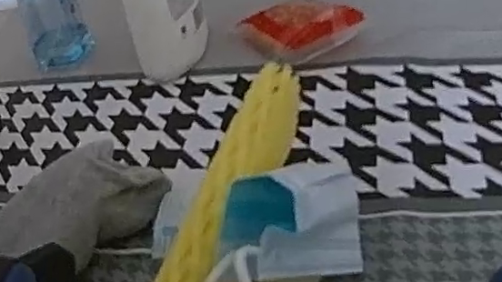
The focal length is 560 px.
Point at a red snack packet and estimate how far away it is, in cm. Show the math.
Location: (296, 31)
Opposite edges: (256, 46), (355, 8)
Span in the image = sqrt((355 - 256)**2 + (46 - 8)**2) = 106 px
Actual span ~ 7.3 cm
Depth = focal length * actual span / span in the image = 560 * 7.3 / 106 = 38.6 cm
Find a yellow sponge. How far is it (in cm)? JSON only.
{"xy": [256, 141], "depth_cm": 18.6}
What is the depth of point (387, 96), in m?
0.33
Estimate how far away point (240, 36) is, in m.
0.42
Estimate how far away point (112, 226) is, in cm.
24.8
